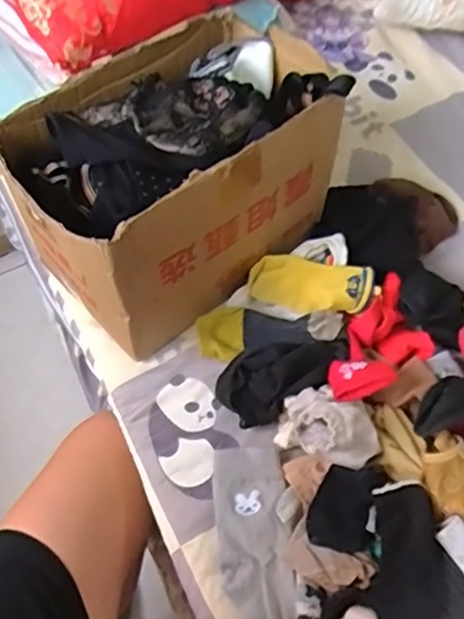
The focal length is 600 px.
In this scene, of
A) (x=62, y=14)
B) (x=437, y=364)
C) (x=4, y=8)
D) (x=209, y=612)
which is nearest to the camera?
(x=209, y=612)

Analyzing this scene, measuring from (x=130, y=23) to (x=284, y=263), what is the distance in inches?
15.37

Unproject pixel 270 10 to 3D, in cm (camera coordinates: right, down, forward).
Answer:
(5.8, -44.6, 90.1)

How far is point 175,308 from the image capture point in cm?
63.9

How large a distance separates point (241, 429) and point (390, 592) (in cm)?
20.5

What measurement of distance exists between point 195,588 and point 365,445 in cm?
20.9

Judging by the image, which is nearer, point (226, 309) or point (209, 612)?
point (209, 612)

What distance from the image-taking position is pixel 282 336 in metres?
0.634

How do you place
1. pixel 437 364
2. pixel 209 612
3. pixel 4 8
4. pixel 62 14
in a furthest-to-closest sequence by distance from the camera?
pixel 4 8, pixel 62 14, pixel 437 364, pixel 209 612

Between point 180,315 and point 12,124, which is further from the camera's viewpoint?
point 180,315

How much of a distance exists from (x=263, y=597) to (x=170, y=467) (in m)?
0.152

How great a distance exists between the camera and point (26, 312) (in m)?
1.155

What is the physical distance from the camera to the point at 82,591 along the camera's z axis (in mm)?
542

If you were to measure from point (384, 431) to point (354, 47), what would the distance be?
658mm

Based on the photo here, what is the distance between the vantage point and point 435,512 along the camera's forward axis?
0.522 metres

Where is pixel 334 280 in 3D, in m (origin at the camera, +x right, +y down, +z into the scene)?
(0.112, -0.032, 0.657)

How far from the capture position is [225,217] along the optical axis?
58.9cm

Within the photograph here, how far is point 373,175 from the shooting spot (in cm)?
81.3

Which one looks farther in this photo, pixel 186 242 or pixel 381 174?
pixel 381 174

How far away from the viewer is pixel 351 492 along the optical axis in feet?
1.787

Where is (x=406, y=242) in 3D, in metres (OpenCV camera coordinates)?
(0.200, -0.076, 0.693)

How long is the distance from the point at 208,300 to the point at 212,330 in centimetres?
3.4

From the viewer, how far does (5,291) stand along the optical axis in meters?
1.183
